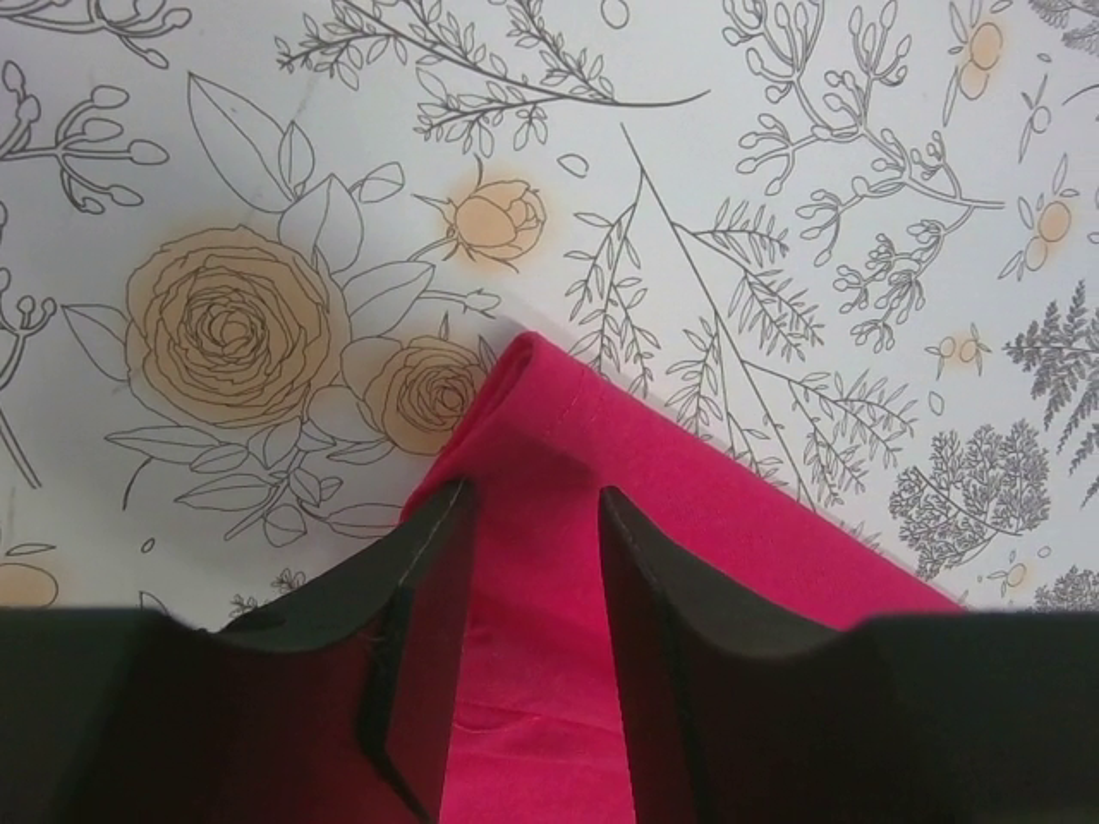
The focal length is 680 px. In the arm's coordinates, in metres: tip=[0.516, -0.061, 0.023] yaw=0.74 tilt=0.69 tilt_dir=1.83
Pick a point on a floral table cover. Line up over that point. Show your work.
Floral table cover: pixel (802, 218)
Going straight down, the gripper lands at: (522, 491)
Gap right in the picture ~ 0.074 m
Gap up in the picture ~ 0.060 m
Picture right, in the arm's axes = (cos(yaw), sin(yaw)) = (cos(0.74), sin(0.74)) = (0.738, 0.674)
Picture up, in the arm's axes = (-sin(yaw), cos(yaw)) = (-0.674, 0.738)
Move = gap right * picture right + gap up * picture up = 0.074 * (0.738, 0.674) + 0.060 * (-0.674, 0.738) = (0.014, 0.094) m
New position = tip + move = (0.516, -0.061) + (0.014, 0.094) = (0.530, 0.033) m
Distance to move = sqrt(0.014**2 + 0.094**2) = 0.095 m
Lined up before the move (within 0.02 m)? 0.095 >= 0.02, so no
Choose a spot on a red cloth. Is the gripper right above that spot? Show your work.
Red cloth: pixel (546, 436)
Going straight down, the gripper lands at: (522, 491)
Gap right in the picture ~ 0.005 m
Gap up in the picture ~ 0.013 m
Picture right, in the arm's axes = (cos(yaw), sin(yaw)) = (cos(0.74), sin(0.74)) = (0.738, 0.674)
Picture up, in the arm's axes = (-sin(yaw), cos(yaw)) = (-0.674, 0.738)
Move = gap right * picture right + gap up * picture up = 0.005 * (0.738, 0.674) + 0.013 * (-0.674, 0.738) = (-0.005, 0.013) m
New position = tip + move = (0.516, -0.061) + (-0.005, 0.013) = (0.511, -0.048) m
Distance to move = sqrt((-0.005)**2 + 0.013**2) = 0.014 m
Lined up (within 0.02 m)? 0.014 < 0.02, so yes
